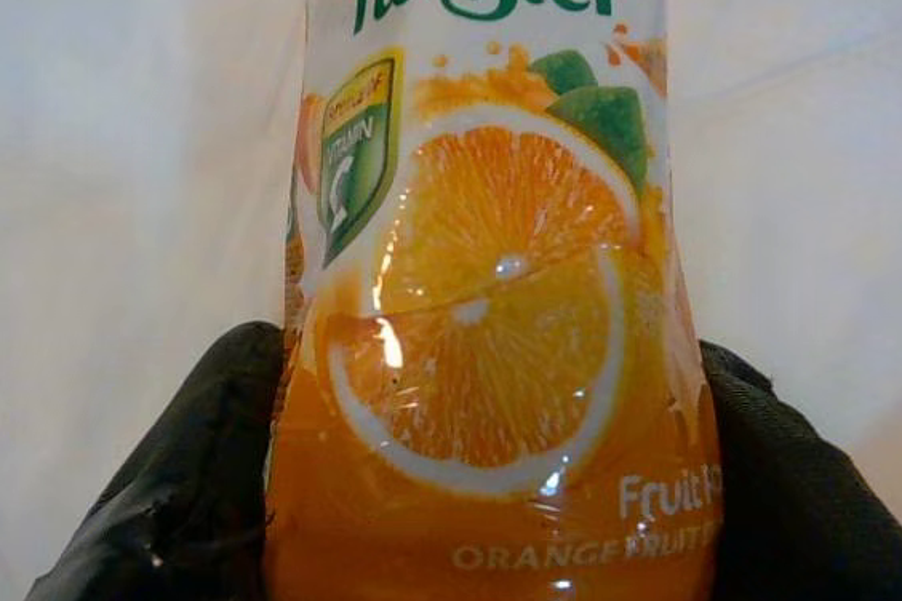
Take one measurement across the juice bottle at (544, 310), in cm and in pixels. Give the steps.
Physical size ≈ 4.3 cm
Edge pixels: (287, 310), (688, 310)
Size in pixels = 688 - 287 = 401 px
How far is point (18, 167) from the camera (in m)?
0.128
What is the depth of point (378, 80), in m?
0.070
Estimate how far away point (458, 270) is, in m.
0.064
